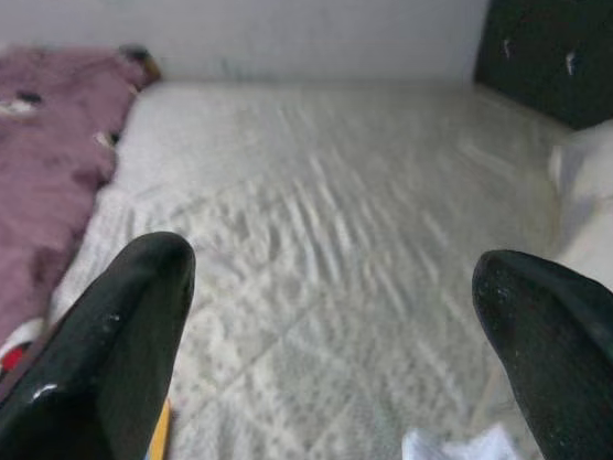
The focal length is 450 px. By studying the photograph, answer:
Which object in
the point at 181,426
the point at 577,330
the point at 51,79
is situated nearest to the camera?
the point at 577,330

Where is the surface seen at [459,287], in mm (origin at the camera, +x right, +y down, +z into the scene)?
(194, 74, 568)

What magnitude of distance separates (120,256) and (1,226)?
24.14 inches

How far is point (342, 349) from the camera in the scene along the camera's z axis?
46.9 centimetres

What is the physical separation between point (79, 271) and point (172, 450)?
29.5 cm

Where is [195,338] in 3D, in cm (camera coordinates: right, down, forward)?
(-11.8, 11.5, 47.2)

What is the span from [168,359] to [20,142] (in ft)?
3.07

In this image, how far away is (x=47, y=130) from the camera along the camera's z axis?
0.90m

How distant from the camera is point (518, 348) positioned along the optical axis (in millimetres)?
84

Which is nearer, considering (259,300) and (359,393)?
(359,393)

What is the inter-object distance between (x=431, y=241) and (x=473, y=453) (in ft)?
1.12

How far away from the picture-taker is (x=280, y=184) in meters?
0.80

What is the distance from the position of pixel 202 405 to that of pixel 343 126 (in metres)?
0.82

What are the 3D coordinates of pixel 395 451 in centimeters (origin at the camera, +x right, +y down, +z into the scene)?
(7.4, 18.7, 37.3)

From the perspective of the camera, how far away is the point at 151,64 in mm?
1293

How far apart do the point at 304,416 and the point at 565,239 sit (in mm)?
410

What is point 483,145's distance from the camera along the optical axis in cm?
103.5

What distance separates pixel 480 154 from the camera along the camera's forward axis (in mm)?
979

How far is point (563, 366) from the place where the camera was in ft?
0.23

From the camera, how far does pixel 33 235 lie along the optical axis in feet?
1.86

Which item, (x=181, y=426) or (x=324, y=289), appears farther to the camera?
(x=324, y=289)

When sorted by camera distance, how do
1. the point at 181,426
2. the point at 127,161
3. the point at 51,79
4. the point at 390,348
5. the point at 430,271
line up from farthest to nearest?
the point at 51,79 > the point at 127,161 > the point at 430,271 > the point at 390,348 > the point at 181,426

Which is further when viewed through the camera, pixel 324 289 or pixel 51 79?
pixel 51 79
